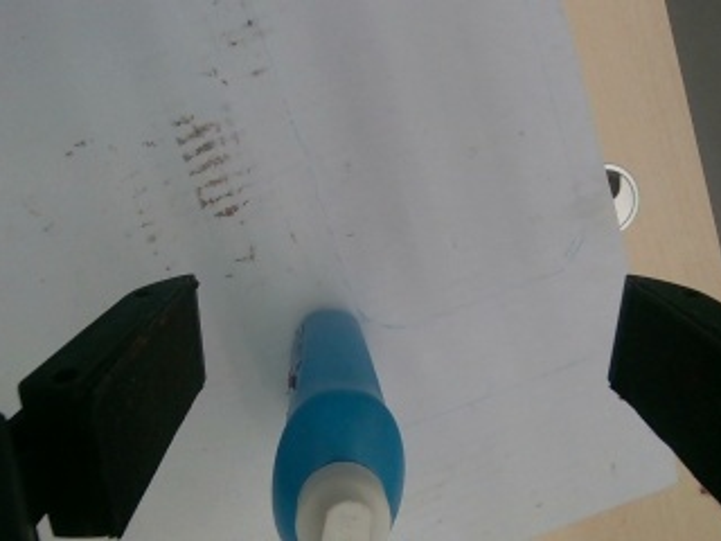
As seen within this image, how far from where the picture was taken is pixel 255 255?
33.9cm

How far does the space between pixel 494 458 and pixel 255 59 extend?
0.337 metres

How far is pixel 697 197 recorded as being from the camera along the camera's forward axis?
385 millimetres

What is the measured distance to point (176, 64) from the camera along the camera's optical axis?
1.051 ft

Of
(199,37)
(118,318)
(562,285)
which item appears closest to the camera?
(118,318)

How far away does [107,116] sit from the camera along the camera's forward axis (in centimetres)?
32.0

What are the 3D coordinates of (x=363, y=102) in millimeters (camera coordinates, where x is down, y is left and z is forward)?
(-115, -2, 334)

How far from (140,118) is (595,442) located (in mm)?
410

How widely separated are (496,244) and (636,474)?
0.222 m

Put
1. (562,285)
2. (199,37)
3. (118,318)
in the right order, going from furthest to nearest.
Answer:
1. (562,285)
2. (199,37)
3. (118,318)

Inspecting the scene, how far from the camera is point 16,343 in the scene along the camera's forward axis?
332 millimetres

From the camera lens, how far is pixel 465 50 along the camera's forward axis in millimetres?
336

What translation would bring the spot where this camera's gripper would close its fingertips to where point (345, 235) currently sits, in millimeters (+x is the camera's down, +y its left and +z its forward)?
(-33, 19, 231)

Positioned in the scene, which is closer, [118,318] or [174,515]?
[118,318]

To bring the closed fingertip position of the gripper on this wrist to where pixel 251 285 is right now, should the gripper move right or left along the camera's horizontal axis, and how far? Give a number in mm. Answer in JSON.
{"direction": "left", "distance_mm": 85}

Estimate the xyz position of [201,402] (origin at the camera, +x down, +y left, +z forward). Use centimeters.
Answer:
(9.4, 11.4, 34.8)

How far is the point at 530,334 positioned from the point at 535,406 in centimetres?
5.7

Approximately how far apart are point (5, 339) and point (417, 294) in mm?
287

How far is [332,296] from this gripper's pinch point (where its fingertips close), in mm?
237

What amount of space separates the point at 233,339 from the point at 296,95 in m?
0.173

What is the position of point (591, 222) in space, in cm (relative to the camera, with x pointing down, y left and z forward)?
(-3.6, -16.9, 35.8)

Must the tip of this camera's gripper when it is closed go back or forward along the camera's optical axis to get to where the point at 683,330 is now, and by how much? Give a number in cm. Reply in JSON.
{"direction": "back", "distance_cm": 3.4}

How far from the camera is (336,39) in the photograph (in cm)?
32.8

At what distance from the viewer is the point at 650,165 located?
37.7 cm

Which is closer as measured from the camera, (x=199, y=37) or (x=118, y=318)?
(x=118, y=318)

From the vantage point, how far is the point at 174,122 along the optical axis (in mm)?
324

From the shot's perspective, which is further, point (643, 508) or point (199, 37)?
point (643, 508)
